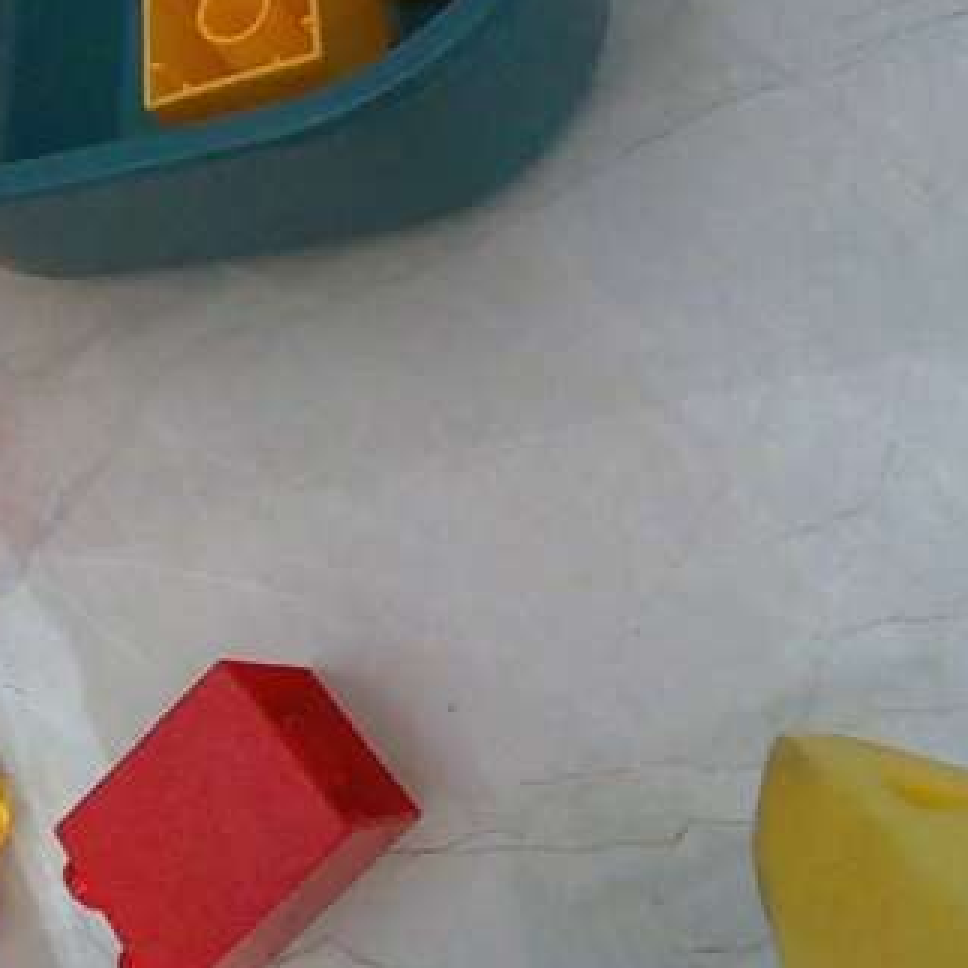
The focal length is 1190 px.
<question>Which sideways direction is away from the red lego at x=248, y=810 for the gripper, left or right? Return JSON.</question>
<answer>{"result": "right"}</answer>
<question>Would the gripper's fingertips stop short of the red lego at x=248, y=810 on a forward move of 4.2 cm? Return JSON.</question>
<answer>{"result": true}</answer>
<question>In the camera frame, which vertical direction should the end effector take to move toward the red lego at x=248, y=810: up or down? Return JSON.</question>
<answer>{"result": "down"}</answer>
